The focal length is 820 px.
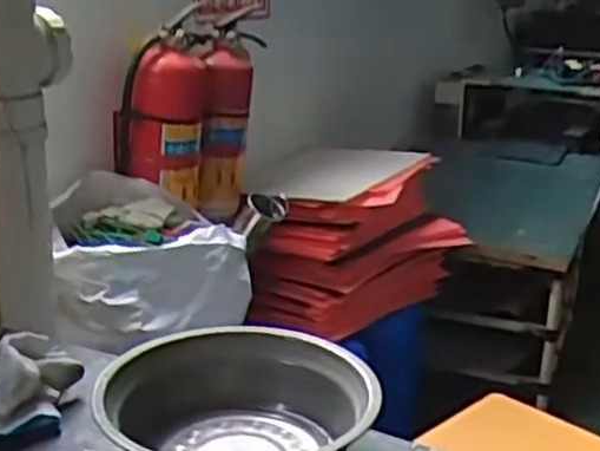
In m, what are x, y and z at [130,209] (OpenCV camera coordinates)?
(-0.274, -0.026, 1.309)

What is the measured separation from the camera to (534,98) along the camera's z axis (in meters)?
2.609

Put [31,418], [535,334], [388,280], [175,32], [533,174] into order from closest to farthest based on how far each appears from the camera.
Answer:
[31,418] < [175,32] < [388,280] < [535,334] < [533,174]

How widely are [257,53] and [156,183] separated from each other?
34.7cm

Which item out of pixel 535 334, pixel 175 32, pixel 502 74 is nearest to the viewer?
pixel 175 32

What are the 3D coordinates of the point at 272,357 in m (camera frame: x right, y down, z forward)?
(-0.021, 0.102, 0.635)

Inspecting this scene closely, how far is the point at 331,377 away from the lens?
607 mm

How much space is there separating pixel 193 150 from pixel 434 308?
0.903m

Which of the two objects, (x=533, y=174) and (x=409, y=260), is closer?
(x=409, y=260)

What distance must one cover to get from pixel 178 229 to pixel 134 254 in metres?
0.197

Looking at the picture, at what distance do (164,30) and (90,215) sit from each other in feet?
1.041

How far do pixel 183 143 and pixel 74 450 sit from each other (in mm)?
829

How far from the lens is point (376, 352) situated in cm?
189.3

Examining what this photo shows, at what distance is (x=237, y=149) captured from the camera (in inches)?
58.58

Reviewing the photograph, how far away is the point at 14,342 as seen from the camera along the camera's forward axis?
0.640 meters

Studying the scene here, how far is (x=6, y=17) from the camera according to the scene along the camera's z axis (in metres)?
0.843

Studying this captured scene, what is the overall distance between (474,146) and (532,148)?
21.2 centimetres

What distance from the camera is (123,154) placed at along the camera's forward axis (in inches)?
53.54

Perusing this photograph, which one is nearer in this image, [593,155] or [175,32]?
[175,32]

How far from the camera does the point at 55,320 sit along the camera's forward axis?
3.638ft

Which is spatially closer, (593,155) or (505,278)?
(505,278)

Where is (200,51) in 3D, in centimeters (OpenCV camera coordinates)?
(-16.8, -29.6, 138.4)

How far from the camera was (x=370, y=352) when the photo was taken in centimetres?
186.3
